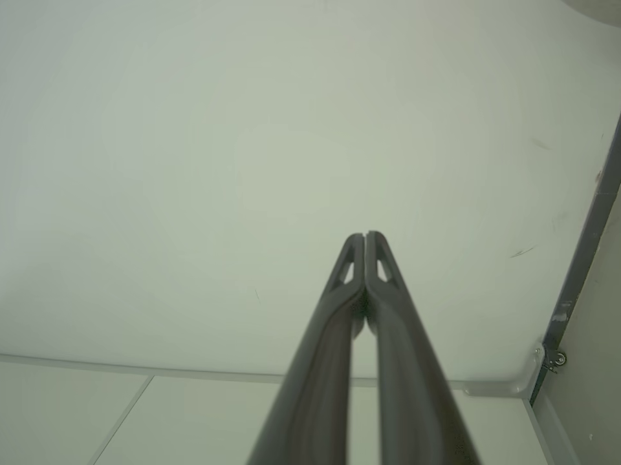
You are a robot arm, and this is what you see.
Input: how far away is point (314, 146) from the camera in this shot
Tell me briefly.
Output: Point (314, 146) has a depth from the camera of 720 mm.
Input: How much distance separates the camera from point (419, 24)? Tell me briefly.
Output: Relative to the camera, point (419, 24) sits at a depth of 581 mm.
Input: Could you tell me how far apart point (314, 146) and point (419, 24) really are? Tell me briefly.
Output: The real-world distance between point (314, 146) and point (419, 24) is approximately 303 mm.
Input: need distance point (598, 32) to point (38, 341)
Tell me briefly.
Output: A string stretched from point (598, 32) to point (38, 341) would measure 1831 mm.
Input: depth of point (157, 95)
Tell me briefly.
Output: From where the picture was taken, point (157, 95) is about 712 mm away.
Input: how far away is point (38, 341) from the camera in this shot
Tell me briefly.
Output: Measured from the camera, point (38, 341) is 1211 mm away.
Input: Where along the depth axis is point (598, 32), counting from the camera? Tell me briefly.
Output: From where the picture was taken, point (598, 32) is about 530 mm away.
